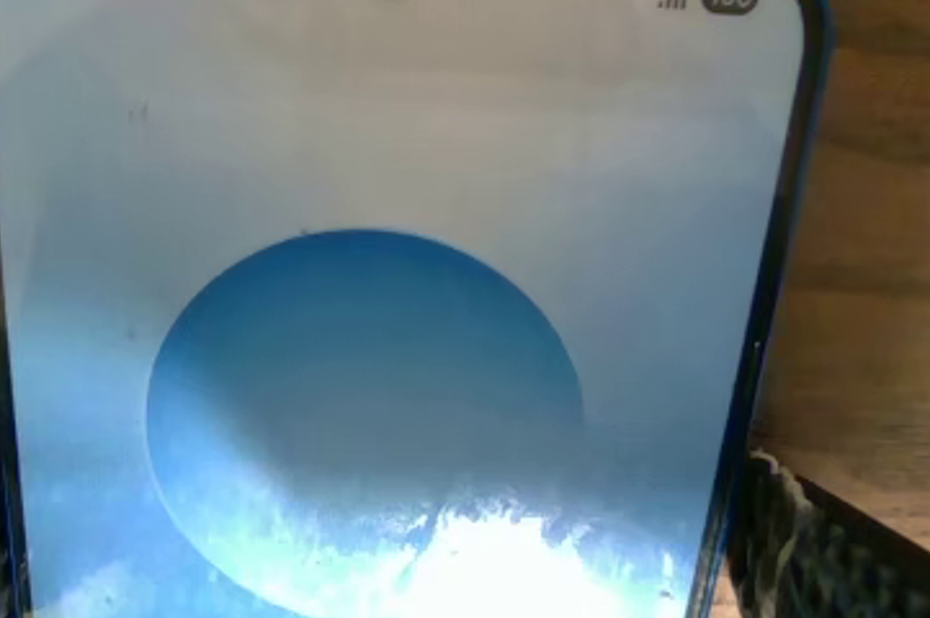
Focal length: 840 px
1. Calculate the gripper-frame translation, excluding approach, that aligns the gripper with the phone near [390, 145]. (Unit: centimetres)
0.2 centimetres right and 4.6 centimetres up, roughly.
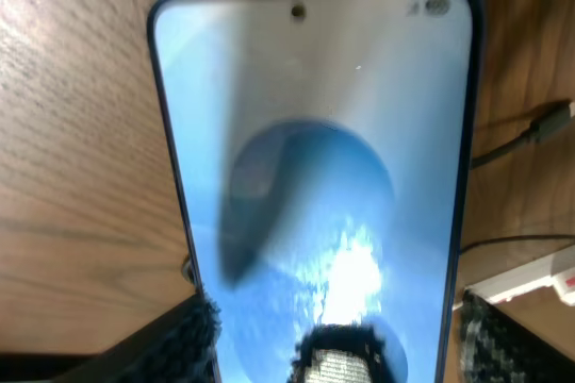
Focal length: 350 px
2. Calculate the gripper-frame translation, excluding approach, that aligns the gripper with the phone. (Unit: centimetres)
0.2 centimetres left and 3.4 centimetres up, roughly.
